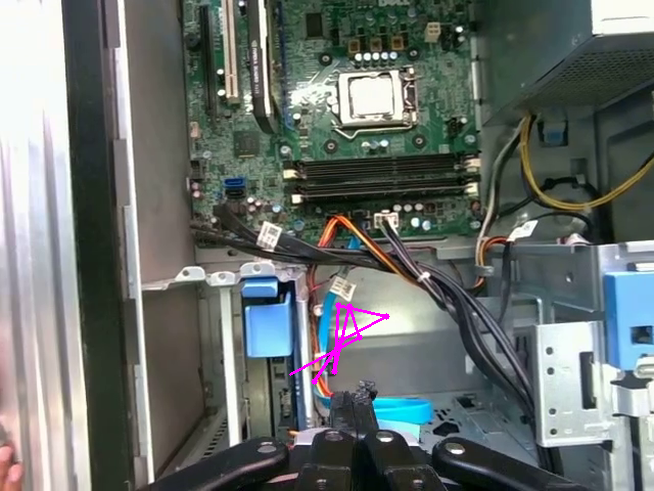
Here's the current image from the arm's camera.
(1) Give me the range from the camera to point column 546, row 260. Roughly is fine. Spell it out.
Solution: two hundred forty-seven millimetres
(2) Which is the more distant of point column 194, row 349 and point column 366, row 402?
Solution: point column 194, row 349
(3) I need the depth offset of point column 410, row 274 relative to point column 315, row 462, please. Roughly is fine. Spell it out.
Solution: one hundred ninety millimetres
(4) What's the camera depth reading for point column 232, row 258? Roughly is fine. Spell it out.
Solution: three hundred fifty-three millimetres
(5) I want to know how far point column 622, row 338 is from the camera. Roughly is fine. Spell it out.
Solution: one hundred ninety millimetres
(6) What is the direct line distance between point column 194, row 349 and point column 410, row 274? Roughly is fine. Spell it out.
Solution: one hundred eighty-five millimetres
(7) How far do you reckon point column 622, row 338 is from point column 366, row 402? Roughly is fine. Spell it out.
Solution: one hundred thirty millimetres
